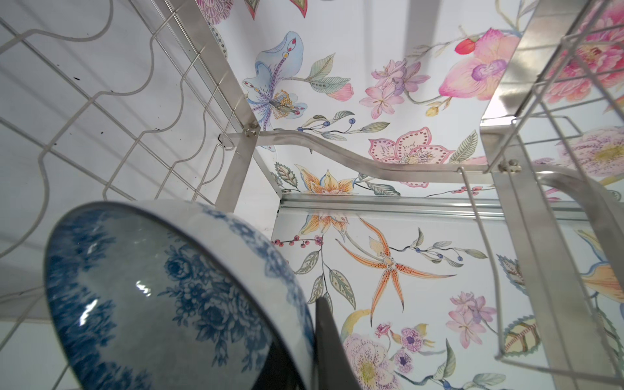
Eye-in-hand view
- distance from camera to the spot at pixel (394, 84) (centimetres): 33.0
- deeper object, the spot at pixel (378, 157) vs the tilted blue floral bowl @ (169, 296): spot at pixel (378, 157)
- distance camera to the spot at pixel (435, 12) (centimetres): 25.3
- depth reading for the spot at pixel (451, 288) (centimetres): 44.8
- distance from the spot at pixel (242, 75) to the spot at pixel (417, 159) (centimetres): 35.8
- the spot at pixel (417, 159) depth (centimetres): 43.8
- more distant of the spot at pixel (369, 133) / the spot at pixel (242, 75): spot at pixel (369, 133)
